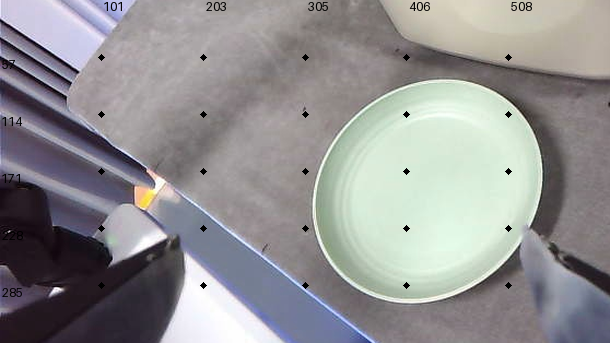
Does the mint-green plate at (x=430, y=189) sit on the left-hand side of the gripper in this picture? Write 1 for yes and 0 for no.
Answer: 0
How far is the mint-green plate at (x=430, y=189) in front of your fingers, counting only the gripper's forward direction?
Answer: roughly 26.2 centimeters
